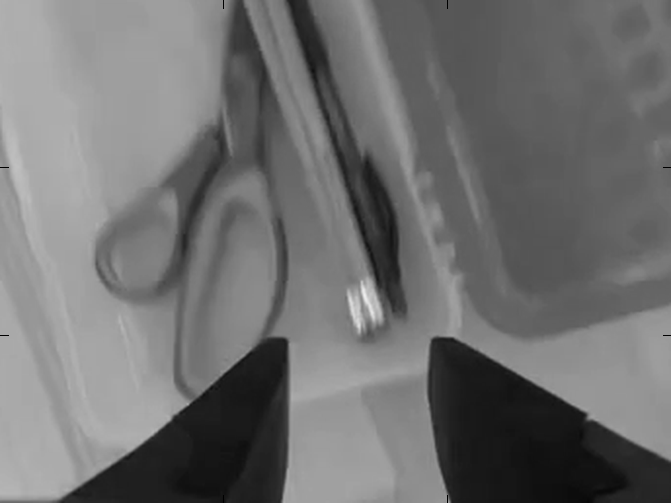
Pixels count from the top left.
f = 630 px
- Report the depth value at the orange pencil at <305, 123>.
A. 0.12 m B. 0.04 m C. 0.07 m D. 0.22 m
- D. 0.22 m
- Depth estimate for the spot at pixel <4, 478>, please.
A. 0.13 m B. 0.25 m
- B. 0.25 m
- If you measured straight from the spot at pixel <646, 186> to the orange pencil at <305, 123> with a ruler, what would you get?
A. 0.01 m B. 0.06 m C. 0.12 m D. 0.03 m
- C. 0.12 m
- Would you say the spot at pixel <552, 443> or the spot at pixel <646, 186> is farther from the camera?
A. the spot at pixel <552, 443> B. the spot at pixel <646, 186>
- B. the spot at pixel <646, 186>
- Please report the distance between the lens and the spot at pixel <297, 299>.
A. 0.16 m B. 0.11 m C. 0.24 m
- C. 0.24 m
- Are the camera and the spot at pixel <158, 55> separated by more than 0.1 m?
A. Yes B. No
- A. Yes
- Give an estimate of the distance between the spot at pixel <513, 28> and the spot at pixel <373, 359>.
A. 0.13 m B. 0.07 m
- A. 0.13 m
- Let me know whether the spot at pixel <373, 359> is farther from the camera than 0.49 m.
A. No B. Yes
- A. No
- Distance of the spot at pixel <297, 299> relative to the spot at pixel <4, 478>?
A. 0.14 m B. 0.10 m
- A. 0.14 m
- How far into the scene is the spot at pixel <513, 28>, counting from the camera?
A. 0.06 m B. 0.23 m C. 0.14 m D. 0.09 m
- B. 0.23 m
